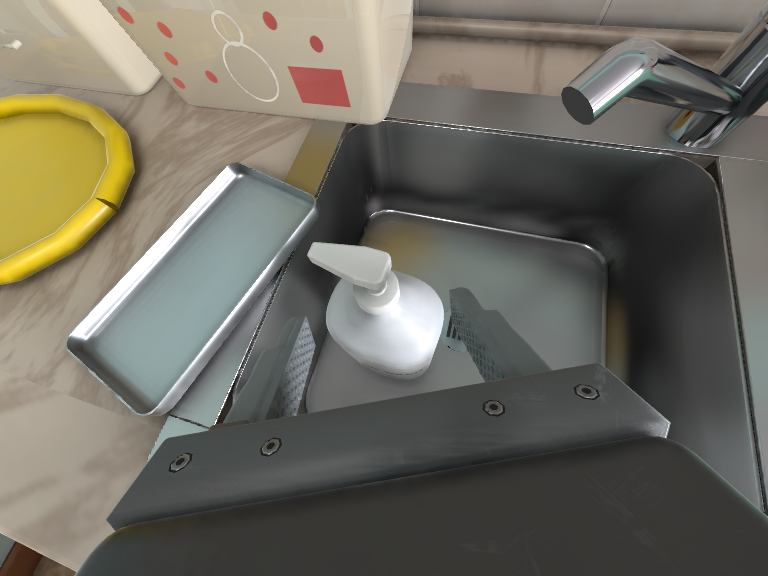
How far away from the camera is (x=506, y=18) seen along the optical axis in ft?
1.14

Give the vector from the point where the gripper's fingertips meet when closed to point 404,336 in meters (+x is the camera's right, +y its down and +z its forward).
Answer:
(0.017, 0.020, 0.063)

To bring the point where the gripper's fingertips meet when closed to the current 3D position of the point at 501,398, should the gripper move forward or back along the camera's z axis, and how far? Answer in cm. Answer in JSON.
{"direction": "back", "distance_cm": 9.4}

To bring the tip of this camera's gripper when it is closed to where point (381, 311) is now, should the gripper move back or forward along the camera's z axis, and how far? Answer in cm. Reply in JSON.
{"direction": "forward", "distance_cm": 3.8}

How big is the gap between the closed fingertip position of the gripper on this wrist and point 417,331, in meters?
0.07

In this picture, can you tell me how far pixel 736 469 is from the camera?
0.19m

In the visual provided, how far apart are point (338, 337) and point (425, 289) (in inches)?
3.18

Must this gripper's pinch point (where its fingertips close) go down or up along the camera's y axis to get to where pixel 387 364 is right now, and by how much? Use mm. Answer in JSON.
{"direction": "down", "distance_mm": 45}

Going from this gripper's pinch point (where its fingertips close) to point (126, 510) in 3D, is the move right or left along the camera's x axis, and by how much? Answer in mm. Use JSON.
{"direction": "left", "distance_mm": 49}

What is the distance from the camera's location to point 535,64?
0.33 m

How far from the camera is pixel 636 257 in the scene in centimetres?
34.3

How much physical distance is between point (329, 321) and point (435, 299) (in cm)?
8.9

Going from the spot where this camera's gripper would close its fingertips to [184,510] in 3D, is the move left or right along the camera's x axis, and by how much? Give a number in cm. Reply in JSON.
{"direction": "left", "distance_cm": 3.7}

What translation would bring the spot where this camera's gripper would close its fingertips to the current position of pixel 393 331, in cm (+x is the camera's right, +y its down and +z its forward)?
(0.9, 1.6, 6.0)

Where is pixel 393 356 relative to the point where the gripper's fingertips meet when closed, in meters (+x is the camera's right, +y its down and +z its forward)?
(0.009, 0.036, 0.068)

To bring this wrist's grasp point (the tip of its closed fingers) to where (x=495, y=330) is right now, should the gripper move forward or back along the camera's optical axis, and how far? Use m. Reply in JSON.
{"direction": "back", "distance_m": 0.048}

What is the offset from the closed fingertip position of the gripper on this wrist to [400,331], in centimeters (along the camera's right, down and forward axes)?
(1.4, 1.6, 6.1)

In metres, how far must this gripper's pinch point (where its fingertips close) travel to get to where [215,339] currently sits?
0.14

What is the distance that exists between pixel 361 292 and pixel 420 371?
14.5 centimetres

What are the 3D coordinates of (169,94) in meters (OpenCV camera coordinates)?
(-0.267, -0.241, 0.374)
